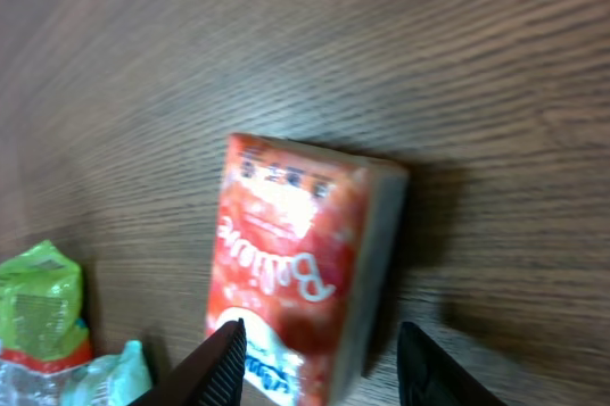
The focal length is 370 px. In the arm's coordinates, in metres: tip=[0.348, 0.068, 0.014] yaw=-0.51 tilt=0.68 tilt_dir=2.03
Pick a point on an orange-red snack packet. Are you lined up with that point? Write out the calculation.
Orange-red snack packet: pixel (313, 198)
Going straight down, the gripper lands at: (320, 339)
Error right in the picture ≈ -0.001 m
Error up in the picture ≈ 0.036 m
Picture right, in the arm's axes = (cos(yaw), sin(yaw)) = (cos(-0.51), sin(-0.51)) = (0.873, -0.488)
Picture up, in the arm's axes = (-sin(yaw), cos(yaw)) = (0.488, 0.873)
Move = error right × picture right + error up × picture up = -0.001 × (0.873, -0.488) + 0.036 × (0.488, 0.873) = (0.017, 0.032) m
Goal = tip + move = (0.348, 0.068) + (0.017, 0.032) = (0.365, 0.100) m
Length of the move = √(0.017² + 0.032²) = 0.036 m
Lined up (within 0.02 m)? 0.036 ≥ 0.02, so no
